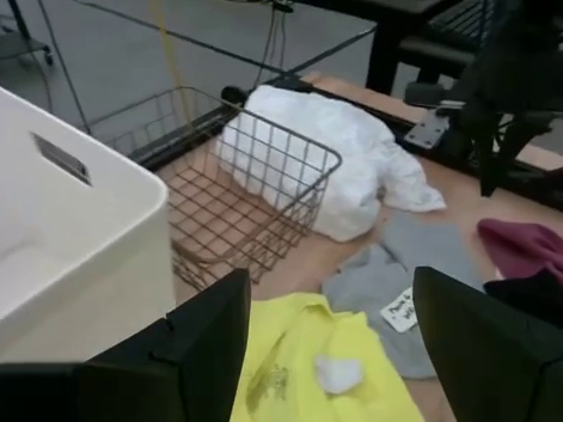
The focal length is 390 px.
(1) What's the distance to the surface at (282,132) from the camera position? Tell me briefly.
Solution: 50.8 cm, roughly.
(2) what depth is the surface at (434,60) at
Tell me briefly.
Solution: 90.0 cm.
(3) Out of the surface at (5,111) and the surface at (385,26), which is closer in? Tell me briefly.
Solution: Going with the surface at (5,111).
(4) How far from the camera would you say the surface at (65,208) is? Answer in a sentence.
Solution: The surface at (65,208) sits about 36.7 cm away.
